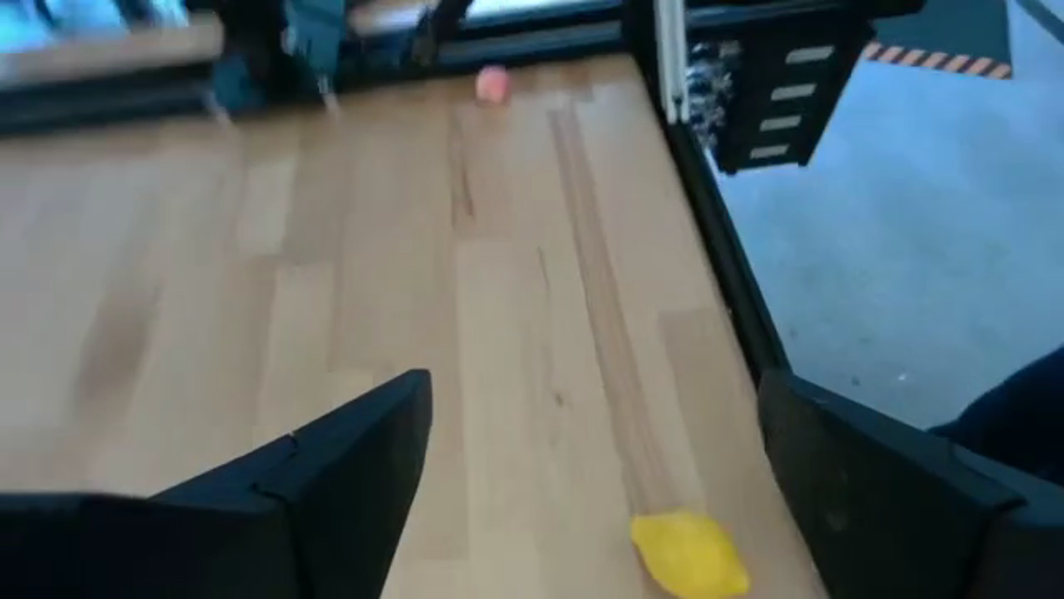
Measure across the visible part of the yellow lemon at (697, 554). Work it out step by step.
Real size: about 5.0 cm
Edge pixels: (639, 554), (737, 554)
Size in the image = 737 - 639 = 98 px
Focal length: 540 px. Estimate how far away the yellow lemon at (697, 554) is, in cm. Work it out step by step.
Distance = focal length * real size / size in the image = 540 * 5.0 / 98 = 27.6 cm
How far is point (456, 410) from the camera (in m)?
0.359
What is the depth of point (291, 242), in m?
0.451
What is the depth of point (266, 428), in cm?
36.3
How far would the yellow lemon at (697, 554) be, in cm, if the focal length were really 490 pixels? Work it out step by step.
Distance = focal length * real size / size in the image = 490 * 5.0 / 98 = 25.0 cm
